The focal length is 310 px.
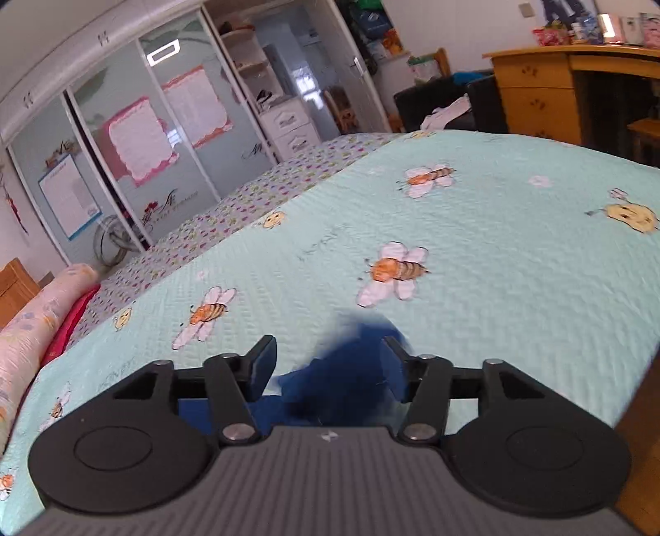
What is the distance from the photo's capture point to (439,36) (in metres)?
1.660

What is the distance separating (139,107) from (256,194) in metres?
1.610

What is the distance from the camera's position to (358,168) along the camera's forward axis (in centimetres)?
91.7

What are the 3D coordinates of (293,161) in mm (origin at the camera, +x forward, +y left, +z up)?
(1472, 199, 545)

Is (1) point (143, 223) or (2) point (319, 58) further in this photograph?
(2) point (319, 58)

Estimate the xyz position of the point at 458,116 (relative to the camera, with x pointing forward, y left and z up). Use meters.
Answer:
(1.397, -0.670, 0.824)

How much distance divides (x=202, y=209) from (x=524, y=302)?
2.435 meters

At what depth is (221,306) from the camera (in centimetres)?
57.2

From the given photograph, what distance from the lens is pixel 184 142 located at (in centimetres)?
205.9

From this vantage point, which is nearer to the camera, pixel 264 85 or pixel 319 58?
pixel 264 85

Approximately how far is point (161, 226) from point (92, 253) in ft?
2.289

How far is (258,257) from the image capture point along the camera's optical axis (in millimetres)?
686

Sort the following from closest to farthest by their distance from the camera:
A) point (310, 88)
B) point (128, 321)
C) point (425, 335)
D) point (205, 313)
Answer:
point (425, 335) → point (205, 313) → point (128, 321) → point (310, 88)

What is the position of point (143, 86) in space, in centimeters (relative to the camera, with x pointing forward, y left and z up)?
(173.8, 147.4, 142.9)

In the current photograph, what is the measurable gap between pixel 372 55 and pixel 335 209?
253.1cm

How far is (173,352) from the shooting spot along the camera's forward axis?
511 mm

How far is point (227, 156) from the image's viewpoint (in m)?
2.245

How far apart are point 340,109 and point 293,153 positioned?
265.9 centimetres

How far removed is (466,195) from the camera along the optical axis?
1.690 ft

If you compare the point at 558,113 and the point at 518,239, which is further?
the point at 558,113

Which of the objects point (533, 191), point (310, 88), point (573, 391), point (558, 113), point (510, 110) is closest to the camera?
point (573, 391)

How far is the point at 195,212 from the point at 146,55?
1.432 metres

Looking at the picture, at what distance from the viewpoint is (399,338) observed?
0.330 metres
